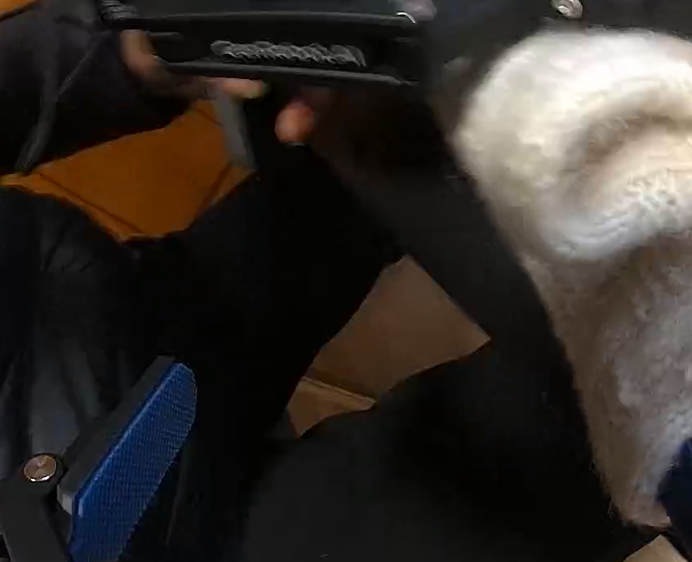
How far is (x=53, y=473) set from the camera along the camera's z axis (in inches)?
2.68

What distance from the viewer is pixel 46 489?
6.4 centimetres

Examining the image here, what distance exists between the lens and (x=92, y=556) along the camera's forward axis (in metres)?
0.064

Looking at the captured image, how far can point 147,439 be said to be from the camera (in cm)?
8.9

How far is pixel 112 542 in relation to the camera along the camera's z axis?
7.1 centimetres

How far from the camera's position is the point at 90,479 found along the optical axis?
6.9cm

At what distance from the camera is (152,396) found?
0.306ft

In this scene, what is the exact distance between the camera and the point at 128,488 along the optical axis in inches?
3.17
